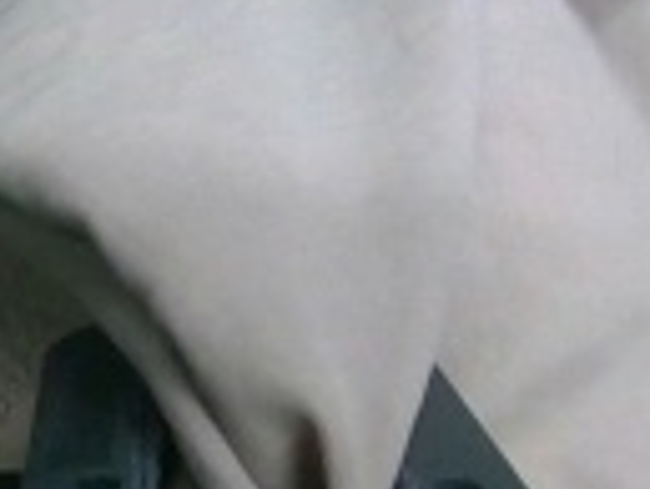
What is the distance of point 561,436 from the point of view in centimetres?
13.9

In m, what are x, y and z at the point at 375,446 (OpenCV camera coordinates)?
(0.004, 0.015, 0.084)

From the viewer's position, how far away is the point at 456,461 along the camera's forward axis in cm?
8.6

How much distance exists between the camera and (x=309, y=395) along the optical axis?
0.276ft

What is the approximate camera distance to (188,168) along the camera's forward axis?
0.291ft

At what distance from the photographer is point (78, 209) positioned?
8.4 cm

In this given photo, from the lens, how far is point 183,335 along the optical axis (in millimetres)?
84

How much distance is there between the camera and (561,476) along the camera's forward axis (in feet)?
0.44

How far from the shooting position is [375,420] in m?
0.09

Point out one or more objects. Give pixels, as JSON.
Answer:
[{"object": "garment", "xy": [319, 128]}]

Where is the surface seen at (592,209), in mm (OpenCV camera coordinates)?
(35, -4, 159)

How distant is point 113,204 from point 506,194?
7.7 cm
